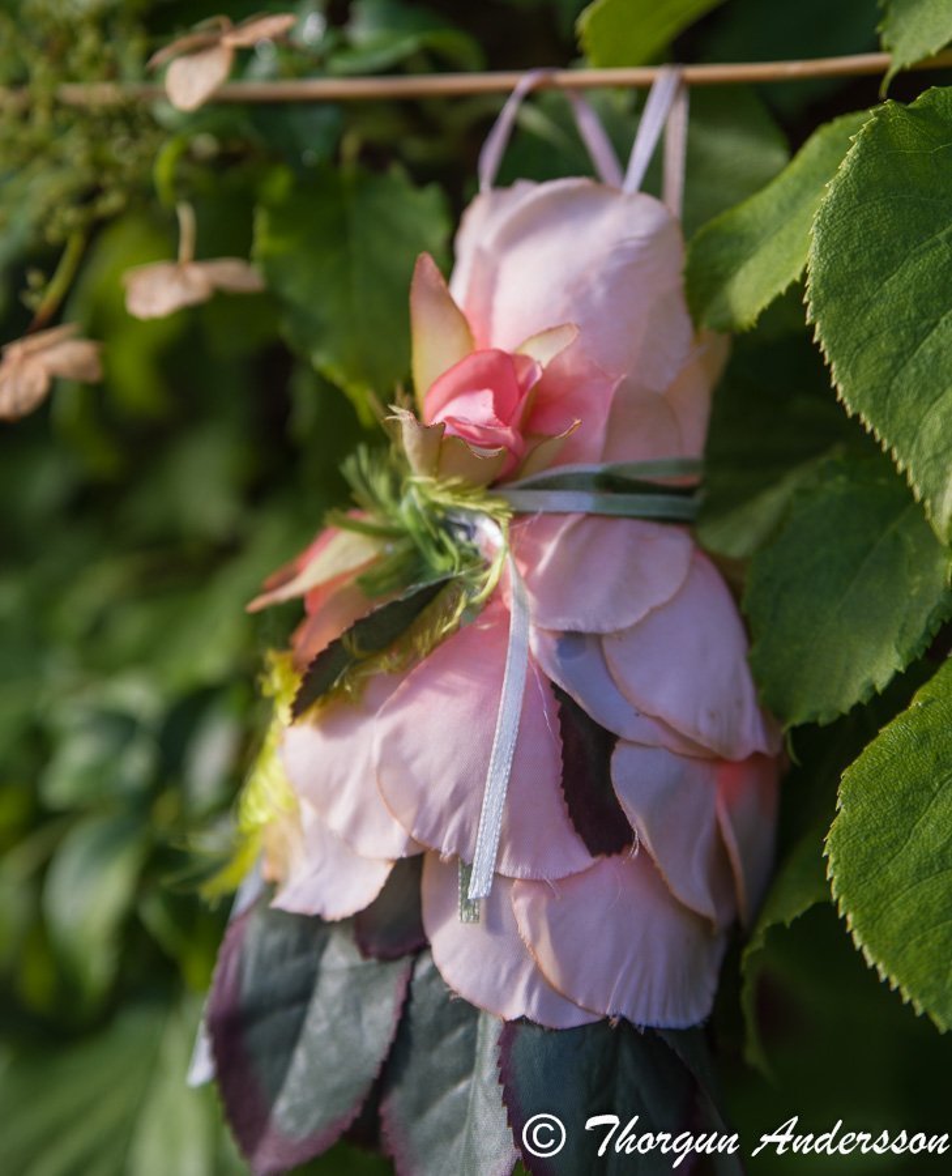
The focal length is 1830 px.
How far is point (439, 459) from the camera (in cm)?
36.8
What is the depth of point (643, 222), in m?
0.383
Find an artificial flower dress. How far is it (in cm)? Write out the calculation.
Location: (596, 644)
Edge pixels: (511, 109), (543, 1023)
Apparent size = √((543 − 511)² + (1023 − 109)²) = 915 px
Physical size ≈ 18.4 cm
Depth = focal length × physical size / apparent size = 1830 × 18.4 / 915 = 36.8 cm
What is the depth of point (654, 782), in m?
0.360
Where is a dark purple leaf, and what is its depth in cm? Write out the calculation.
Location: (590, 780)
Edge pixels: (554, 684), (609, 852)
Apparent size = √((609 − 554)² + (852 − 684)²) = 177 px
Physical size ≈ 3.4 cm
Depth = focal length × physical size / apparent size = 1830 × 3.4 / 177 = 35.2 cm
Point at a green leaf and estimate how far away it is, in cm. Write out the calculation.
Location: (844, 593)
Edge pixels: (794, 724), (888, 465)
Apparent size = √((888 − 794)² + (724 − 465)²) = 276 px
Physical size ≈ 5.6 cm
Depth = focal length × physical size / apparent size = 1830 × 5.6 / 276 = 37.1 cm
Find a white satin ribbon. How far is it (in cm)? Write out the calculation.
Location: (503, 740)
Edge pixels: (477, 899), (511, 552)
Apparent size = √((511 − 477)² + (899 − 552)²) = 349 px
Physical size ≈ 6.7 cm
Depth = focal length × physical size / apparent size = 1830 × 6.7 / 349 = 35.1 cm
